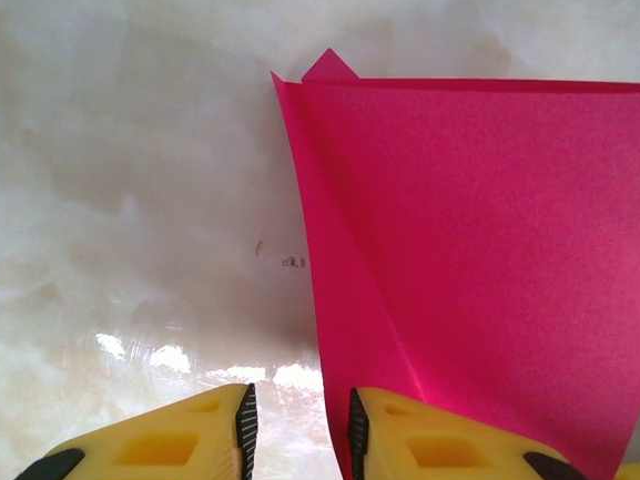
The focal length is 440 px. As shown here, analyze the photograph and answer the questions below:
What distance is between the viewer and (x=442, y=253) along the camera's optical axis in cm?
12.0

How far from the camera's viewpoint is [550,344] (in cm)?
12.9

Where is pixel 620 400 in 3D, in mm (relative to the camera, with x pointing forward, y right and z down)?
(136, 92, 50)

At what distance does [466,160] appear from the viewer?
0.381 feet

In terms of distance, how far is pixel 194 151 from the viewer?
0.11 metres

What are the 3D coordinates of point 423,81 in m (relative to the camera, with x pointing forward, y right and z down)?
(0.112, 0.026, -0.040)

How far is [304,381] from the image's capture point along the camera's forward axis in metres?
0.12

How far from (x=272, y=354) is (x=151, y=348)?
0.109 ft

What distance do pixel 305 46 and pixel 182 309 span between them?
75 millimetres

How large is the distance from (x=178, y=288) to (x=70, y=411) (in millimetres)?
47

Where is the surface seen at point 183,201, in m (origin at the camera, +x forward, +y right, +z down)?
(0.111, -0.035, -0.010)

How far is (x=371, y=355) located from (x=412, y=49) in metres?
0.08

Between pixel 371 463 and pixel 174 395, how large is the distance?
0.219ft

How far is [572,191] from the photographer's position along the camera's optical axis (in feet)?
0.40

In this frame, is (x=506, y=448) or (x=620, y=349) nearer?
(x=506, y=448)

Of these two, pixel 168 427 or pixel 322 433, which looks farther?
pixel 322 433

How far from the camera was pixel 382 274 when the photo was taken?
11.9 cm

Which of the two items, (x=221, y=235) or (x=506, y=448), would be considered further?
(x=221, y=235)

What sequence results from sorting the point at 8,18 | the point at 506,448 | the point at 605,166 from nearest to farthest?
the point at 506,448 < the point at 8,18 < the point at 605,166

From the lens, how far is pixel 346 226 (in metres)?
0.12

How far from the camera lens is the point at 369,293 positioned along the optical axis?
120mm

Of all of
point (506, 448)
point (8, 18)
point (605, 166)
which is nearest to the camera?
point (506, 448)

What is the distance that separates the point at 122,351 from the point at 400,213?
84 millimetres
